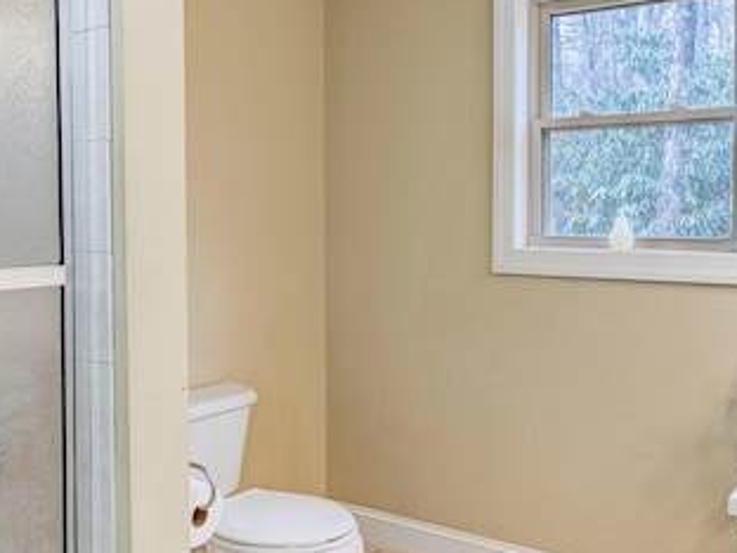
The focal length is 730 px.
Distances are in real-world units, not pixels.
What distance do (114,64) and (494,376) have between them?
1646 millimetres

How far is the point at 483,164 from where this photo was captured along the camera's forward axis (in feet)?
8.01

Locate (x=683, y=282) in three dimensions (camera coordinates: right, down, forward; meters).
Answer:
(0.93, 0.02, 2.02)

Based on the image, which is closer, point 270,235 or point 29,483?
point 29,483

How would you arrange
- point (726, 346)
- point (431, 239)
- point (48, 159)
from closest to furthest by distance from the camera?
point (48, 159), point (726, 346), point (431, 239)

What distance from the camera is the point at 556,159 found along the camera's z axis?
2397 millimetres

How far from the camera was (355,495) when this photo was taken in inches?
114

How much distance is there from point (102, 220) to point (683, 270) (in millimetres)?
1527

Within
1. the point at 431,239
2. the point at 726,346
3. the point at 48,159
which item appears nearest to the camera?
the point at 48,159

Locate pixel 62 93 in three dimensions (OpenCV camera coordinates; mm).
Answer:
(-468, -293, 1261)

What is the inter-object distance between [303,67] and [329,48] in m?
0.14

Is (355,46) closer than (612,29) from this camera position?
No

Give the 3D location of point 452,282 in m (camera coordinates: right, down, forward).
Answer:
(0.30, 0.02, 2.56)

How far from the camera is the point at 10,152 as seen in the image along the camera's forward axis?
124cm

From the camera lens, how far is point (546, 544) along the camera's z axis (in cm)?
240

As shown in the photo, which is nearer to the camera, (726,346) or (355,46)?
(726,346)

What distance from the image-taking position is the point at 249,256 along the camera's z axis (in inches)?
104

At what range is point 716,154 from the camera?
80.1 inches

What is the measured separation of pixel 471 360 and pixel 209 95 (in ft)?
4.02

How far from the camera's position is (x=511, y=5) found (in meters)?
2.31

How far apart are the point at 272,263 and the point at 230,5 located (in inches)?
34.7

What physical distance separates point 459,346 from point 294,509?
76 cm

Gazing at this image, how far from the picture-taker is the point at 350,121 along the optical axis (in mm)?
2785
